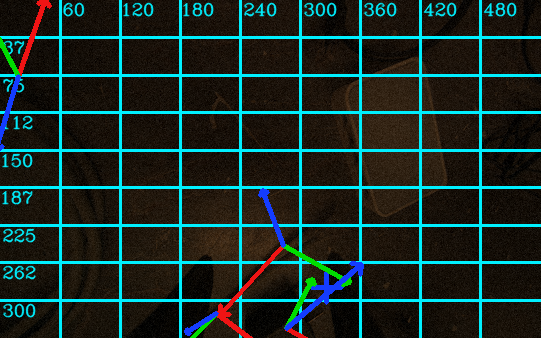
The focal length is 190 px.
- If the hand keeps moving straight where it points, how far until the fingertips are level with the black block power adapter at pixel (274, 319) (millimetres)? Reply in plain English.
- Ignoring sideways offset, the black block power adapter at pixel (274, 319) is ahead of the fingertips along the approach axis by 23 millimeters.
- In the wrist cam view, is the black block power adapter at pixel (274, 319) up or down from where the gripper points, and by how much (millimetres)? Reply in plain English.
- In the gripper frame, the black block power adapter at pixel (274, 319)'s up/down displacement from the approach line is 91 millimeters down.
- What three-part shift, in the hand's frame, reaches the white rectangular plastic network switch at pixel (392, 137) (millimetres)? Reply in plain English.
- Reaching the white rectangular plastic network switch at pixel (392, 137) means the fingers travel 96 millimeters right, 37 millimeters up and 75 millimeters forward.
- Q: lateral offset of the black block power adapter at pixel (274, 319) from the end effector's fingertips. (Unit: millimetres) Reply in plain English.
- Measured sideways from the fingers, the position of the black block power adapter at pixel (274, 319) is 6 millimeters right.
